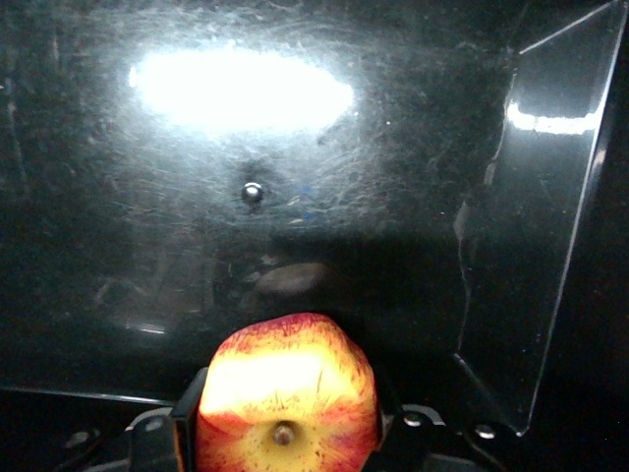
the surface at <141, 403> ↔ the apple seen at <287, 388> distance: 9.3 centimetres.
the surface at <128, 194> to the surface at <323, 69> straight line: 9.9 centimetres.
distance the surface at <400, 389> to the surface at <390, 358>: 1.4 centimetres.
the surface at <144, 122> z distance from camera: 15.9 centimetres.
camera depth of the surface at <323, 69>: 15.5 centimetres.
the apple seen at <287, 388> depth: 11.7 centimetres.
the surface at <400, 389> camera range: 17.4 centimetres.
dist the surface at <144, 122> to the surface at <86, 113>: 2.5 centimetres.
